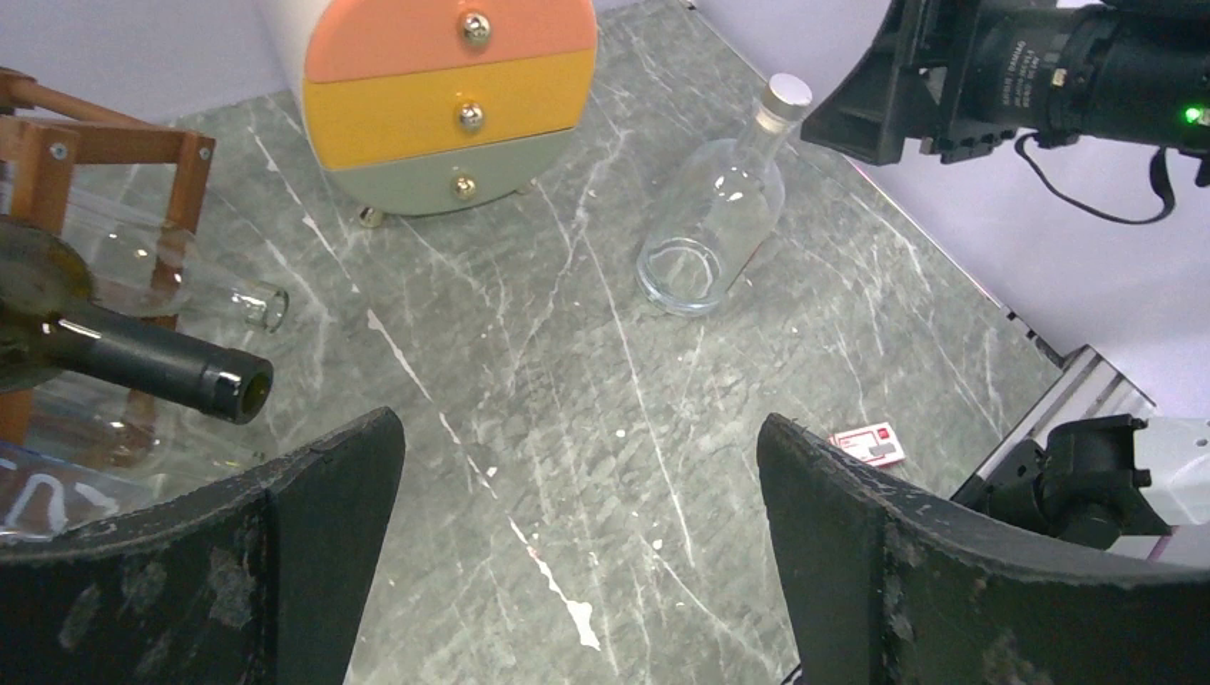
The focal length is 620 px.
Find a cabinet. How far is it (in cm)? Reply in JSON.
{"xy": [444, 86], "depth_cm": 44.8}
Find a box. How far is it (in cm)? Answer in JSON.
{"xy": [869, 441], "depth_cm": 56.0}
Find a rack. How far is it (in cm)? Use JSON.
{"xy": [86, 141], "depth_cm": 30.2}
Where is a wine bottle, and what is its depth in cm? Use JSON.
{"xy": [137, 361], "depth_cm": 23.9}
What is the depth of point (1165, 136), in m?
0.27
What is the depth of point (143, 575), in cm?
6.3
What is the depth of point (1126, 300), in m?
0.66
